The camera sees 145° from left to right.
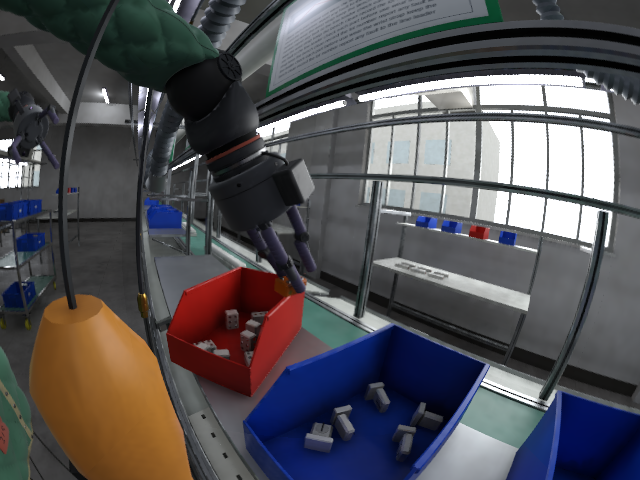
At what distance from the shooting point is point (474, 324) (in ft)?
8.456

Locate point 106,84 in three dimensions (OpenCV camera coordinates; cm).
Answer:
(-571.0, -415.9, 409.5)

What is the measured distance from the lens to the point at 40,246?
1.793 meters

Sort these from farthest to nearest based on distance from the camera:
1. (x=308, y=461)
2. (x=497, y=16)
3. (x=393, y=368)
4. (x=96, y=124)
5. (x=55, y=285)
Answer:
(x=96, y=124), (x=55, y=285), (x=393, y=368), (x=308, y=461), (x=497, y=16)

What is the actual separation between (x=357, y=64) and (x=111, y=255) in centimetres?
598.2

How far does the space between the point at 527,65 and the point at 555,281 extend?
9.861 feet

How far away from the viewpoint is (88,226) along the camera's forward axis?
6456 mm

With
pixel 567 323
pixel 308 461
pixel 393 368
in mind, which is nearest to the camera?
pixel 308 461

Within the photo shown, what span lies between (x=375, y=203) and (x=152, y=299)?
105.4 centimetres

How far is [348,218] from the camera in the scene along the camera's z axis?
417.4cm

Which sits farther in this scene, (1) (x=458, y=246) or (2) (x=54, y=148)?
(2) (x=54, y=148)

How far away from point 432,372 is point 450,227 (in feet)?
7.395

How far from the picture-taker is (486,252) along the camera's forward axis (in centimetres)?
249.9

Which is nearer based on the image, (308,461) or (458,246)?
(308,461)

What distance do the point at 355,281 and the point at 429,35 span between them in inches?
160.28

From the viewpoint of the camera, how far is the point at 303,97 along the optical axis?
0.240 meters

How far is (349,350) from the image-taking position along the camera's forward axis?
0.276 meters

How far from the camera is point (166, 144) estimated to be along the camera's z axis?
79.7cm

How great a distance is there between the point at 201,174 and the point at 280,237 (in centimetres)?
695.3

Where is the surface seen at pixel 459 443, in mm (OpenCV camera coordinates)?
(177, 259, 212)

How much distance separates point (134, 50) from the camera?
113mm

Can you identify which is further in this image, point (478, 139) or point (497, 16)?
point (478, 139)

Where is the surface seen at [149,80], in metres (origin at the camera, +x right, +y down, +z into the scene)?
(-0.146, -0.136, 0.151)
